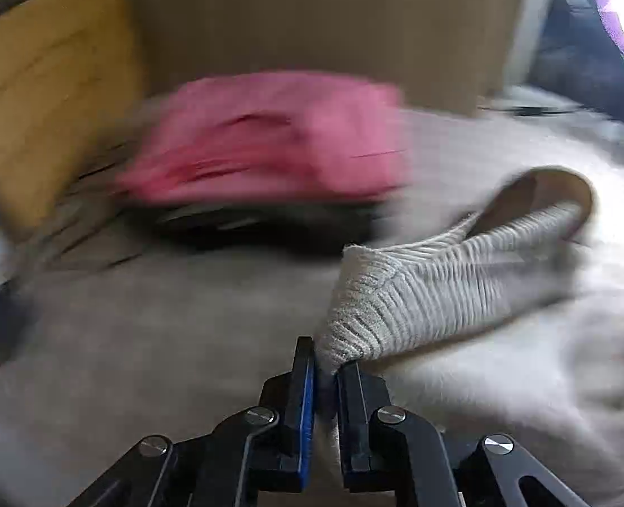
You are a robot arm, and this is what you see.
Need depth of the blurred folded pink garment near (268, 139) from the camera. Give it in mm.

~313mm

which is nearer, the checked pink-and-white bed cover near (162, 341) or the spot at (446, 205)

the checked pink-and-white bed cover near (162, 341)

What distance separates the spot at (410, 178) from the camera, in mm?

~374mm

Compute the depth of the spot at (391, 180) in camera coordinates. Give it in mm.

~297mm

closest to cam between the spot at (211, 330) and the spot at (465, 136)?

the spot at (211, 330)

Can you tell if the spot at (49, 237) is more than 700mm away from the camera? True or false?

false

